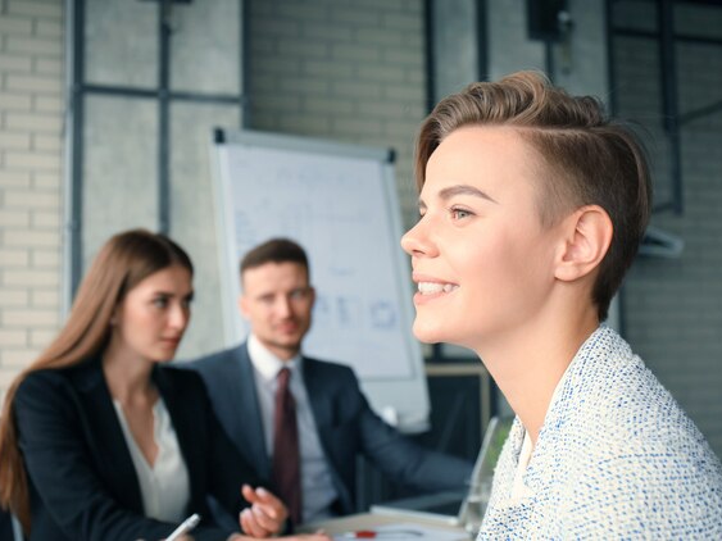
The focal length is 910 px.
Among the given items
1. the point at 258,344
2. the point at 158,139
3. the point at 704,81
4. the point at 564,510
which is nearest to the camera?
the point at 564,510

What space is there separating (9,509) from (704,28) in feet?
17.7

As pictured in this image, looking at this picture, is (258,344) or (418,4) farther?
(418,4)

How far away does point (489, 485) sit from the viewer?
2044mm

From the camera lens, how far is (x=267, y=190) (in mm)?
3991

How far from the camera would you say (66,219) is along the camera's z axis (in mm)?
3920

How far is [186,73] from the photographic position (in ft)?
13.6

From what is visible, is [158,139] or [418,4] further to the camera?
[418,4]

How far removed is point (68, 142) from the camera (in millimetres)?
3955

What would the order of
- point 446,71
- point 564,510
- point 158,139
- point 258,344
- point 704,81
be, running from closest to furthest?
point 564,510 < point 258,344 < point 158,139 < point 446,71 < point 704,81

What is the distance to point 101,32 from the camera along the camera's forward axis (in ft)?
13.2

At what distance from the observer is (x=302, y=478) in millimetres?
2869

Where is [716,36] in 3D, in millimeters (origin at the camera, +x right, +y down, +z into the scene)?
(2336, -1539, 5964)

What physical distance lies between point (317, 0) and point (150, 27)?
3.68 feet

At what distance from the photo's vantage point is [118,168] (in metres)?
4.00

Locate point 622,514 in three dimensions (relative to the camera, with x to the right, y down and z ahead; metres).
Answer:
(0.23, 0.21, 0.79)

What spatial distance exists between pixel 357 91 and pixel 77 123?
160cm

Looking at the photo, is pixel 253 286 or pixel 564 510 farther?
pixel 253 286

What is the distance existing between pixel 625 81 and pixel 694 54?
62 centimetres

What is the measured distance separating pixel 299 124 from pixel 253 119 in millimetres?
249

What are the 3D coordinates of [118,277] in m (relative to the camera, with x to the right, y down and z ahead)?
(-0.60, 0.02, 2.27)

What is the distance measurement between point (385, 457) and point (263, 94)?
241 cm

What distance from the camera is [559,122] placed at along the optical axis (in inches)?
43.7
